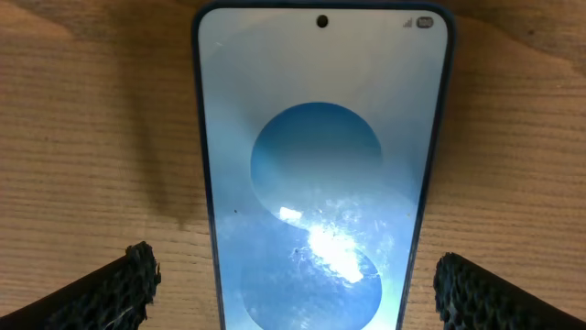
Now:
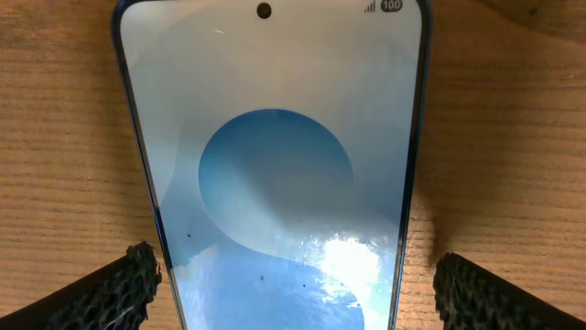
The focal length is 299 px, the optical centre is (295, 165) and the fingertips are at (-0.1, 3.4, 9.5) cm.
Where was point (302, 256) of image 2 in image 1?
[333, 231]
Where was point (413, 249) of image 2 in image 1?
[425, 229]
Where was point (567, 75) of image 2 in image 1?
[555, 85]
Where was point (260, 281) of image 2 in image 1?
[293, 254]
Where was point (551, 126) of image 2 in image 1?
[542, 126]
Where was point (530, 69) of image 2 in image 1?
[527, 79]
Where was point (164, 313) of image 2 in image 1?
[198, 287]
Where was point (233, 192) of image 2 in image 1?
[278, 173]
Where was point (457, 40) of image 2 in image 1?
[470, 53]
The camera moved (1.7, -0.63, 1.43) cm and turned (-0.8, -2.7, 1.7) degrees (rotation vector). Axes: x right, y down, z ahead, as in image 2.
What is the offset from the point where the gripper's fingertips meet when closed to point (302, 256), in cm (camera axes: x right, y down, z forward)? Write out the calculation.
In image 1: (333, 231)
Lens distortion: small
Without the rotation = (333, 231) rotated by (0.8, 2.7, -1.7) degrees = (349, 226)
Parallax in x = 349 - 302 = 47 px
Pixels from centre = 349 - 295 = 54 px
Depth = (focal length * move right - pixels from centre * move ahead) / parallax = (299 * 1.7 - 54 * 1.43) / 47 = (508.3 - 77.22) / 47 = 431.08 / 47 = 9.2 cm
Right of the camera = (x - centre x) * depth / focal length = (302 - 295) * 9.2 / 299 = 0.2 cm
Down from the camera = (y - centre y) * depth / focal length = (256 - 165) * 9.2 / 299 = 2.8 cm
From the fingertips = (right, down, depth) - fingertips = (0.2, 2.8, 9.2) - (-0.1, 3.4, 9.5) = (0.3, -0.6, -0.3) cm
Would closing now pinch that exact spot? yes
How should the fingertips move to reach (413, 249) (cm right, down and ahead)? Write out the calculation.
In image 1: (425, 229)
Lens distortion: small
Without the rotation = (425, 229) rotated by (0.8, 2.7, -1.7) degrees = (444, 222)
Parallax in x = 444 - 413 = 31 px
Pixels from centre = 444 - 295 = 149 px
Depth = (focal length * move right - pixels from centre * move ahead) / parallax = (299 * 1.7 - 149 * 1.43) / 31 = (508.3 - 213.07) / 31 = 295.23 / 31 = 9.5 cm
Right of the camera = (x - centre x) * depth / focal length = (413 - 295) * 9.5 / 299 = 3.7 cm
Down from the camera = (y - centre y) * depth / focal length = (249 - 165) * 9.5 / 299 = 2.7 cm
From the fingertips = (right, down, depth) - fingertips = (3.7, 2.7, 9.5) - (-0.1, 3.4, 9.5) = (3.8, -0.7, 0.0) cm
Would closing now pinch that exact spot? maybe
